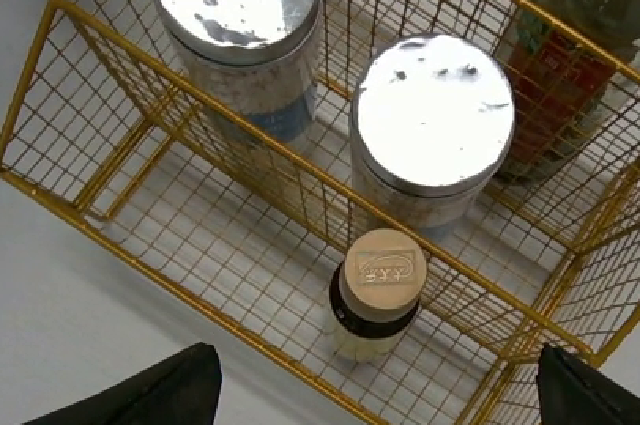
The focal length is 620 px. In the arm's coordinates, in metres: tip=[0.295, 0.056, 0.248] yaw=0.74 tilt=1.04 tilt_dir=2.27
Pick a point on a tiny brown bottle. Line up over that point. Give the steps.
Tiny brown bottle: pixel (377, 295)
Spot straight below the gripper: (362, 374)
Error right in the image ≈ 0.002 m
Error up in the image ≈ 0.023 m
Image right, in the arm's axes = (cos(yaw), sin(yaw)) = (cos(0.74), sin(0.74)) = (0.738, 0.674)
Image up, in the arm's axes = (-sin(yaw), cos(yaw)) = (-0.674, 0.738)
Move = error right × image right + error up × image up = 0.002 × (0.738, 0.674) + 0.023 × (-0.674, 0.738) = (-0.014, 0.018) m
New position = tip + move = (0.295, 0.056) + (-0.014, 0.018) = (0.281, 0.074) m
Length of the move = √((-0.014)² + 0.018²) = 0.023 m
Already lined up (within 0.02 m)? 0.023 ≥ 0.02, so no
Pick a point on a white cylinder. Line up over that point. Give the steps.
White cylinder: pixel (431, 118)
Spot straight below the gripper: (362, 374)
Error right in the image ≈ 0.019 m
Error up in the image ≈ 0.085 m
Image right, in the arm's axes = (cos(yaw), sin(yaw)) = (cos(0.74), sin(0.74)) = (0.738, 0.674)
Image up, in the arm's axes = (-sin(yaw), cos(yaw)) = (-0.674, 0.738)
Move = error right × image right + error up × image up = 0.019 × (0.738, 0.674) + 0.085 × (-0.674, 0.738) = (-0.043, 0.076) m
New position = tip + move = (0.295, 0.056) + (-0.043, 0.076) = (0.252, 0.132) m
Length of the move = √((-0.043)² + 0.076²) = 0.087 m
Already lined up (within 0.02 m)? 0.087 ≥ 0.02, so no
